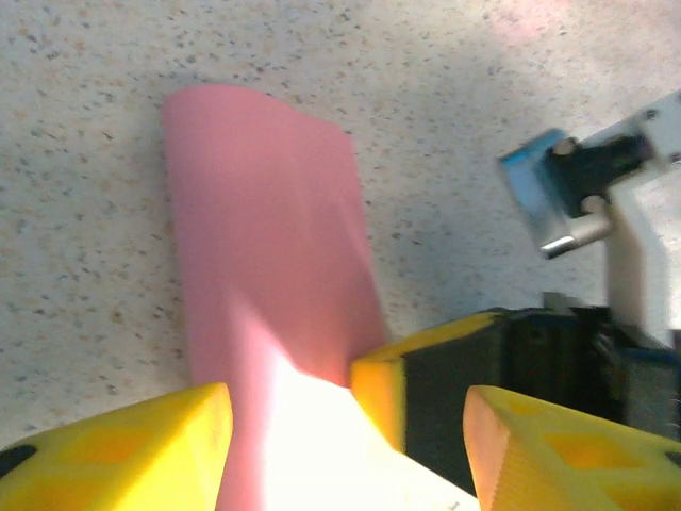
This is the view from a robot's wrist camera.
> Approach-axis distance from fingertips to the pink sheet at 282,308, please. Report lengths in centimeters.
Something like 7 cm.
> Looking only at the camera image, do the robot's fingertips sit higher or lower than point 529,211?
The robot's fingertips are lower in the camera image.
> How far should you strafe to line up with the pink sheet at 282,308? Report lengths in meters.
It comes to 0.03 m left.
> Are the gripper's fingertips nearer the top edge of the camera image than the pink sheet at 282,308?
No.
